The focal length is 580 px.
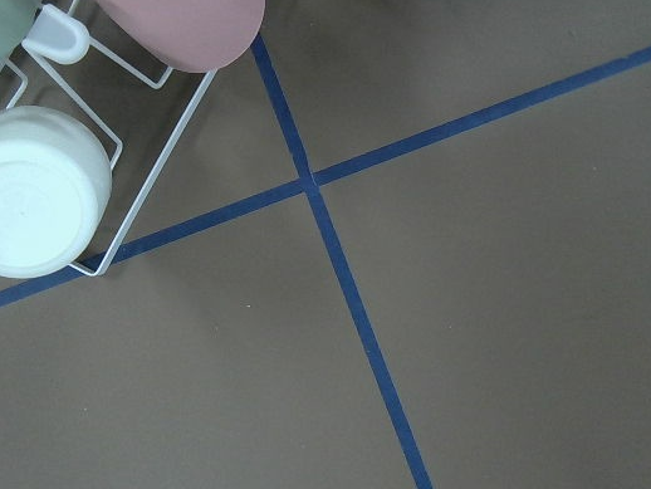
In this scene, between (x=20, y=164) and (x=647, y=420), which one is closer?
(x=20, y=164)

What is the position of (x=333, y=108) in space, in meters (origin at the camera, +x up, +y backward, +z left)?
(0.093, -0.400, -0.006)

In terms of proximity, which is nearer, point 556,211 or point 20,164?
point 20,164

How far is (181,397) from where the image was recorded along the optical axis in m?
0.392

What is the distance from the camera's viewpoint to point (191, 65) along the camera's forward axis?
1.073ft

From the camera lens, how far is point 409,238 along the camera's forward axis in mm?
402

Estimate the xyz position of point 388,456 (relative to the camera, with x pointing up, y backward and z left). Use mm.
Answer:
(-143, -400, -43)

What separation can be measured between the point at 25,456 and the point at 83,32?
0.961 ft

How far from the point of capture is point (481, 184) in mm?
405

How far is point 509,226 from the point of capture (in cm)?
40.5

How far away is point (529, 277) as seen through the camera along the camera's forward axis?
406 millimetres

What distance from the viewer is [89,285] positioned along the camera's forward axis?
0.389 metres

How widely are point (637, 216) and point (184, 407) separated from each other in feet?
1.101

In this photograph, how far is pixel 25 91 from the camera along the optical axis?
38.6cm

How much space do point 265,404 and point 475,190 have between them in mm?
204

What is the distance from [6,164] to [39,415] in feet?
0.747

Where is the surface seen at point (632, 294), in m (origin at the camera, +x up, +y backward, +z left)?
(-0.034, -0.410, -0.210)

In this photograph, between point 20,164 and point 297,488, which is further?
point 297,488

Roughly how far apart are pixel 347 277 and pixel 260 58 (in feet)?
0.529

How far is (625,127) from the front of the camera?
1.346 ft

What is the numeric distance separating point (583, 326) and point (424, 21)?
0.235 metres
